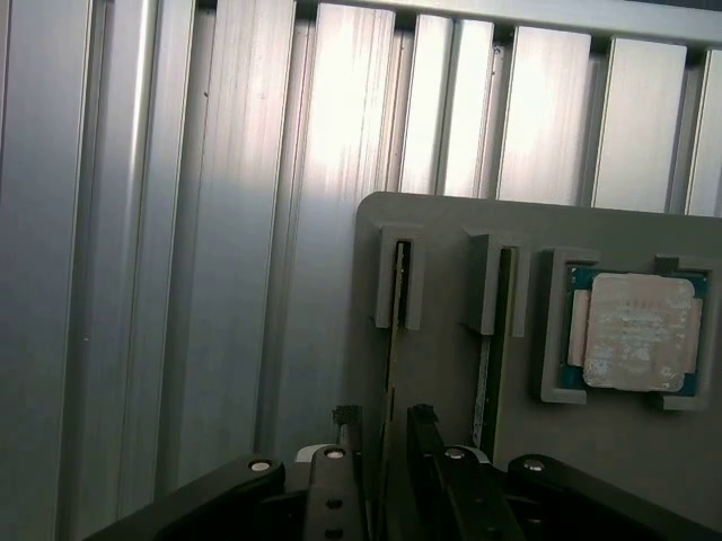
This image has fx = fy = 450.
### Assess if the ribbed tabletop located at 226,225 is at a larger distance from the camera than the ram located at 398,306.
Yes

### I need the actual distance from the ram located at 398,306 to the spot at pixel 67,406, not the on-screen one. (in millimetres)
142 mm

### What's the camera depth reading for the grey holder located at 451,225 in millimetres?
174 mm

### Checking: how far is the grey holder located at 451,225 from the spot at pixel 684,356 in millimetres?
100 mm

